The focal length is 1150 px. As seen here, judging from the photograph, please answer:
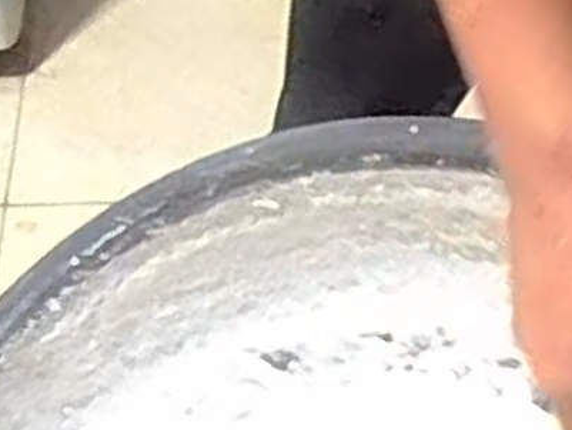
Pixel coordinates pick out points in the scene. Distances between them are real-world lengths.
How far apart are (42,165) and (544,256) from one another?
833mm

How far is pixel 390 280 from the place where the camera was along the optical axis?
80.9 cm

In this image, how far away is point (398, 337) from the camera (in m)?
0.829

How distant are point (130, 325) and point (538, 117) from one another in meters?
0.476

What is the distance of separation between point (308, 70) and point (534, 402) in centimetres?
29.1

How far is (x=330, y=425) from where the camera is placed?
86.1 cm

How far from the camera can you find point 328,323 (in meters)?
0.843

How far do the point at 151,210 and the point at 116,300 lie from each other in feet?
0.247

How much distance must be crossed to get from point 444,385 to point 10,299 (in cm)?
31.4

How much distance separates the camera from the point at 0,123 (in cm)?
121.5

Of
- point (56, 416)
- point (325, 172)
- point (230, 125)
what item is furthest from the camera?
point (230, 125)

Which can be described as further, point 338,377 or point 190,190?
point 338,377

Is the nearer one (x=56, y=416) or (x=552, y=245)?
(x=552, y=245)

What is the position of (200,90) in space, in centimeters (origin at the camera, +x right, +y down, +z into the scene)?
(-9.4, -13.5, 126.6)

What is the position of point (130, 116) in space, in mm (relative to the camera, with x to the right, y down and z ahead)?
(-169, -106, 1246)

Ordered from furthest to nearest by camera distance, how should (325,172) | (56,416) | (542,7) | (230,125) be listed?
1. (230,125)
2. (56,416)
3. (325,172)
4. (542,7)

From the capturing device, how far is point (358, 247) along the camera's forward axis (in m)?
0.796

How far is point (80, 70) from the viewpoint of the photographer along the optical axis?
4.201 ft

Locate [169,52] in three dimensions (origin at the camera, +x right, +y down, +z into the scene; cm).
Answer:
(-13.3, -18.3, 130.7)

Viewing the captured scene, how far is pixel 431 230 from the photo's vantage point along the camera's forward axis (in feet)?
2.506

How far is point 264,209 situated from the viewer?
0.773 metres

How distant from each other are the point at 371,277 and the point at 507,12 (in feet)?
1.393
